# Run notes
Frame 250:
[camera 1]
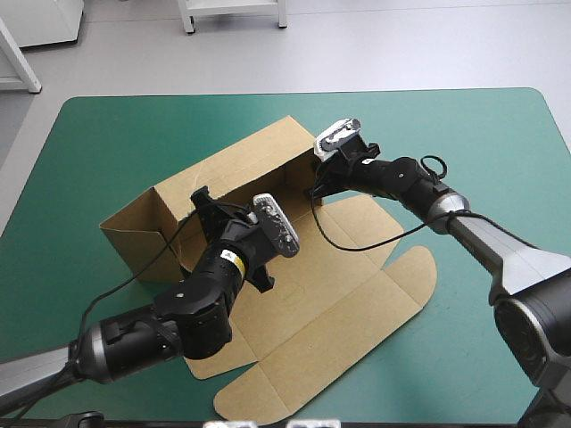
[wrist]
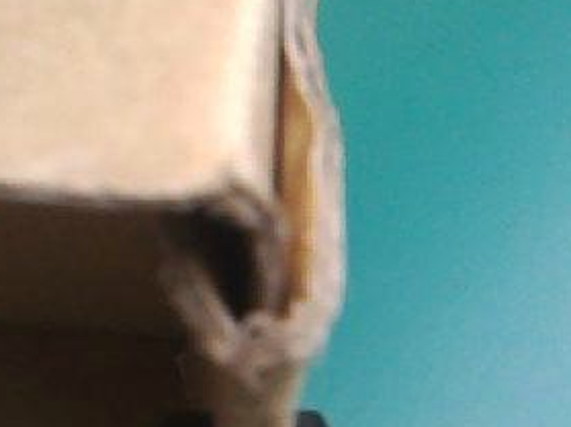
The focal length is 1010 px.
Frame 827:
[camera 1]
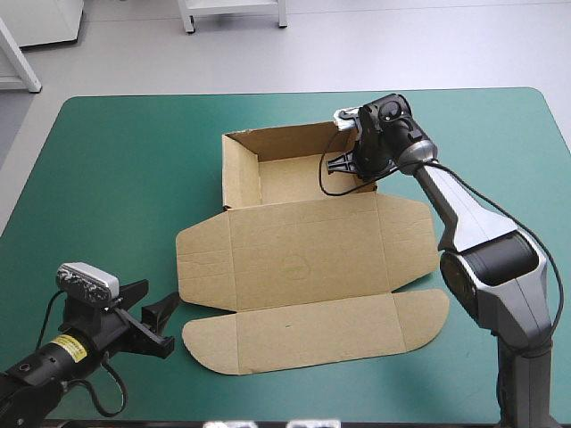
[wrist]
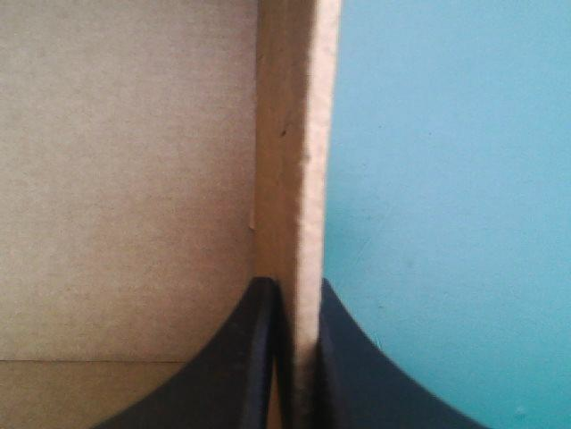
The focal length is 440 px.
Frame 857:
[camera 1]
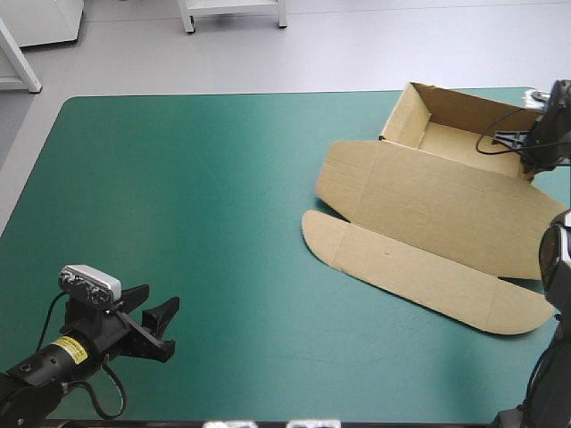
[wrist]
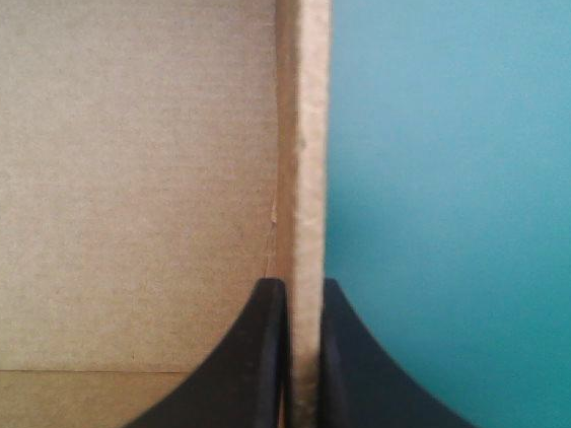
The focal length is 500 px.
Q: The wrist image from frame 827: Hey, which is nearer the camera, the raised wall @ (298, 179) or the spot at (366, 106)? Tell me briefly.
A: Looks like the raised wall @ (298, 179).
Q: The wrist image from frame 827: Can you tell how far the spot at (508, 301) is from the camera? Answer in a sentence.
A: I'd say 19.9 centimeters.
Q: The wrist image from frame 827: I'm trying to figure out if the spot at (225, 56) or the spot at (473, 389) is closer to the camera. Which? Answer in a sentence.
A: The spot at (225, 56) is in front.
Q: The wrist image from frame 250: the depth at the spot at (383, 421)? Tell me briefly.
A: About 24.9 centimeters from the camera.
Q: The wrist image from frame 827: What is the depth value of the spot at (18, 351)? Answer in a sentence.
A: Its depth is about 19.0 centimeters.
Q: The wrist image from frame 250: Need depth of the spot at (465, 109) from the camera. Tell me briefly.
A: Somewhere near 30.4 centimeters.
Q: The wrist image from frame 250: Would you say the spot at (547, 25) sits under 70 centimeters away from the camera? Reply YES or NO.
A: YES
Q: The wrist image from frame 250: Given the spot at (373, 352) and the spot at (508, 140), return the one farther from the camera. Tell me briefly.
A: The spot at (508, 140), by depth.
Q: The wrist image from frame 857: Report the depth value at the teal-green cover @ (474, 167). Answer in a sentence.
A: I'd say 19.7 centimeters.
